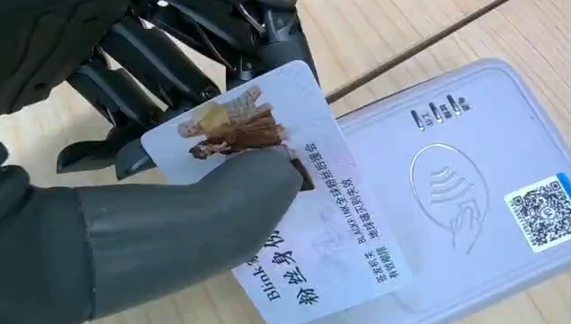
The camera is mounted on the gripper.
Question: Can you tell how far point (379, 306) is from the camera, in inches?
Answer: 5.2 in or so.

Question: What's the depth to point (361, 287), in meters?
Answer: 0.127 m.

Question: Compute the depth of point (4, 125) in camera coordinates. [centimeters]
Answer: Around 18.3 cm.

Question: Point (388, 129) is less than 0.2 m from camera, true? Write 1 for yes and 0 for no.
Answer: 1

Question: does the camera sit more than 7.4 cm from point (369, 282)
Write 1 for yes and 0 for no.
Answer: 1

